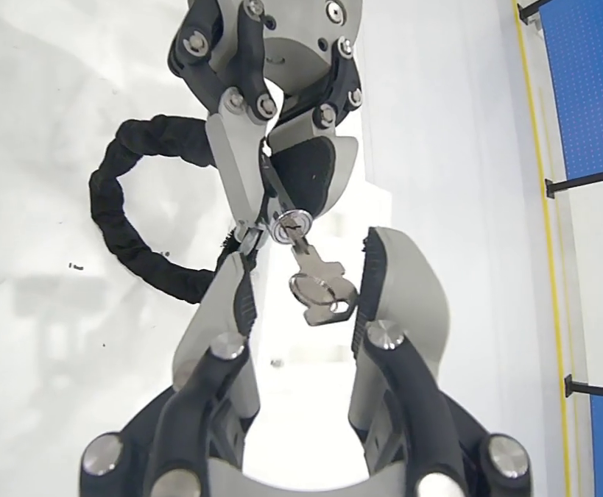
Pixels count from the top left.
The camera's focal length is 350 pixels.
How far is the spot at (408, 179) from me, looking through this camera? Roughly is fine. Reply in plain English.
Maybe 5 feet.
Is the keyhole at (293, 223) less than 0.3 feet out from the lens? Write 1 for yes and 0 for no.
0
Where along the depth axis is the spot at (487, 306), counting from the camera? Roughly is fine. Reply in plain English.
6 feet from the camera.
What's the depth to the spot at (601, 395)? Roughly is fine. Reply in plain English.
It's roughly 8 feet from the lens.
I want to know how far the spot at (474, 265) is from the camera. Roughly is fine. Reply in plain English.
About 6 feet from the camera.
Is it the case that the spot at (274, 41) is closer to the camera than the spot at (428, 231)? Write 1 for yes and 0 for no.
1
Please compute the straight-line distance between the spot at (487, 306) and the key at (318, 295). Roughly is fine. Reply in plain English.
Roughly 7 feet in a straight line.
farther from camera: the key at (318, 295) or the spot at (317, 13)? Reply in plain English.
I think the spot at (317, 13).
